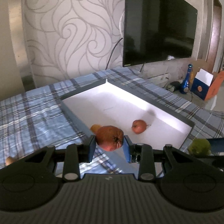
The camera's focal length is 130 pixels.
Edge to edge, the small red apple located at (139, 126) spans 3.3 cm.
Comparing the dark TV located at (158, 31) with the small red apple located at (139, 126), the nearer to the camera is the small red apple.
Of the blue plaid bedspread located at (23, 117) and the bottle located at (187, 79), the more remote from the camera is the bottle.
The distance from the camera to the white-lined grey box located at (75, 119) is 27.9 cm.
